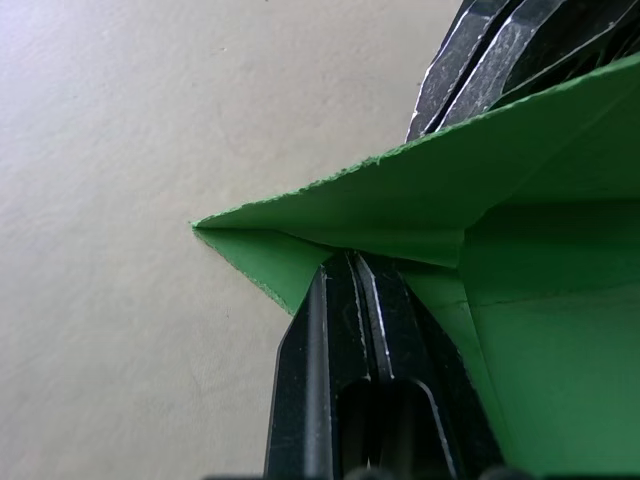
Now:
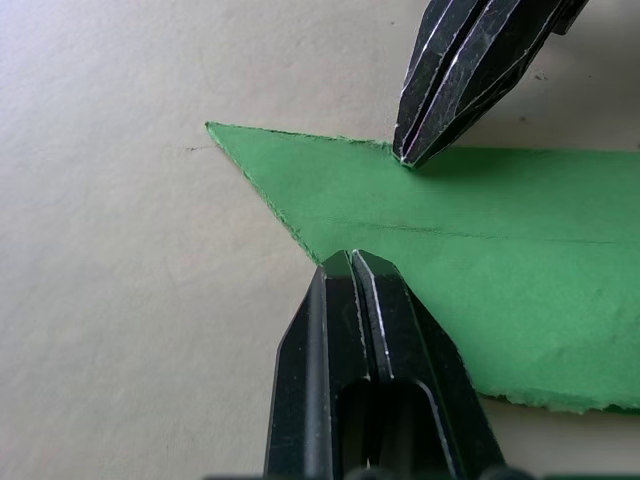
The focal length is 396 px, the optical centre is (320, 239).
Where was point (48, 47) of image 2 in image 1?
[50, 97]
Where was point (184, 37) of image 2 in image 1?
[200, 90]
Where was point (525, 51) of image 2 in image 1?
moved
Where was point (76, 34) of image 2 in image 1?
[81, 84]
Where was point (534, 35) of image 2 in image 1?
moved
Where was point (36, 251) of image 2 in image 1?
[30, 345]
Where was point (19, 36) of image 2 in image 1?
[18, 84]
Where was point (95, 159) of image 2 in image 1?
[102, 229]
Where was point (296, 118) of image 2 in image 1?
hidden
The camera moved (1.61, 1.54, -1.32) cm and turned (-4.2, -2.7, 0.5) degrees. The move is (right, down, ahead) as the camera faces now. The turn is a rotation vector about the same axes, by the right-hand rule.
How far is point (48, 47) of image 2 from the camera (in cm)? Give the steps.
Match in image 1: (50, 97)
Lens distortion: small
Without the rotation = (50, 97) rotated by (4.2, 2.7, -0.5) degrees = (68, 71)
Parallax in y = 71 − 47 = 24 px
Pixels from centre = 71 − 239 = -168 px
Depth = (focal length × move down − pixels from centre × move ahead) ÷ parallax = (396 × 1.54 − (-168) × (-1.32)) ÷ 24 = (609.84 − 221.76) ÷ 24 = 388.08 ÷ 24 = 16.2 cm
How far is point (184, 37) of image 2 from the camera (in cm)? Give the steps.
Match in image 1: (200, 90)
Lens distortion: small
Without the rotation = (200, 90) rotated by (4.2, 2.7, -0.5) degrees = (215, 59)
Parallax in x = 215 − 184 = 31 px
Pixels from centre = 215 − 320 = -105 px
Depth = (focal length × move right − pixels from centre × move ahead) ÷ parallax = (396 × 1.61 − (-105) × (-1.32)) ÷ 31 = (637.56 − 138.6) ÷ 31 = 498.96 ÷ 31 = 16.1 cm
